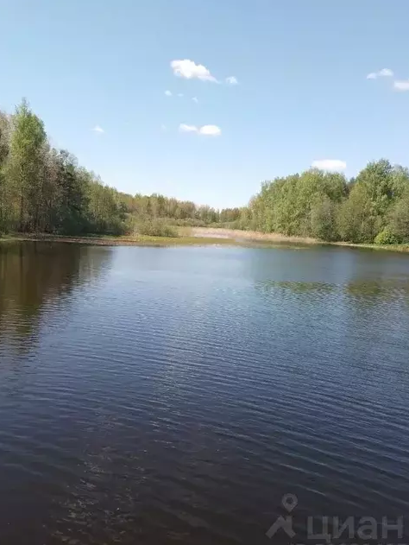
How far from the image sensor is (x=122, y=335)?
21.9 metres

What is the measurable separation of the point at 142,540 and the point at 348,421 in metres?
8.22

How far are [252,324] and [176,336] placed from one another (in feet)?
18.0

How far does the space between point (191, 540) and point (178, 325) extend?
54.3 ft

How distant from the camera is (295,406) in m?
14.7

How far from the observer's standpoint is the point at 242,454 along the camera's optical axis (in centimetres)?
1140

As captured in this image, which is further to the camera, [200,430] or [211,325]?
[211,325]

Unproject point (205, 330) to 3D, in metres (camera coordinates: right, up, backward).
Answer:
(0.08, -3.19, -23.85)

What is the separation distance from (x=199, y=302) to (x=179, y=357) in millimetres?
12411

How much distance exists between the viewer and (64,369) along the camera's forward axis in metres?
17.0

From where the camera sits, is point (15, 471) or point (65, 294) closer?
point (15, 471)

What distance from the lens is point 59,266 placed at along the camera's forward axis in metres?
48.0

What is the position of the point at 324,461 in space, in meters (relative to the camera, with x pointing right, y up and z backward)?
(3.17, -4.99, -11.32)

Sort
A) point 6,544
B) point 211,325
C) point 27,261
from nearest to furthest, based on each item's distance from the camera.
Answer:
point 6,544, point 211,325, point 27,261

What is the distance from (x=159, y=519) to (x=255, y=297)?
1049 inches

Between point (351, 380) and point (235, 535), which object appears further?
point (351, 380)

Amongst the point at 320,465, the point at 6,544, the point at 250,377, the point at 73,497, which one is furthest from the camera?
the point at 250,377

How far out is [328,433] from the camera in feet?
42.5

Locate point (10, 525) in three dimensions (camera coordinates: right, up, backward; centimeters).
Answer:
(-369, -484, -831)

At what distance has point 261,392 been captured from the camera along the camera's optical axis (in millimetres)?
15768

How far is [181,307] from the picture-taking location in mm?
29400

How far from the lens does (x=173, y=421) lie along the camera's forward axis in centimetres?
1304

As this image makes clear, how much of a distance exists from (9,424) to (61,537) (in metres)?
5.15
